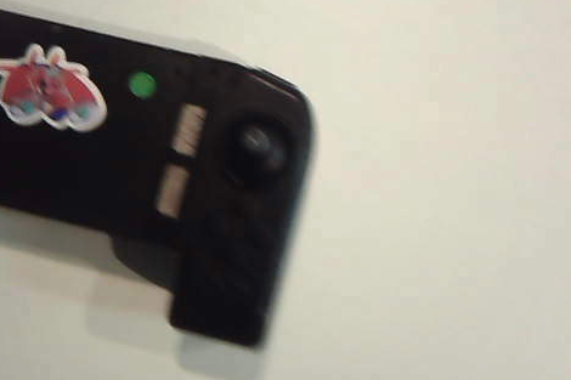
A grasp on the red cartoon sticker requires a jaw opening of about 0.042 m.
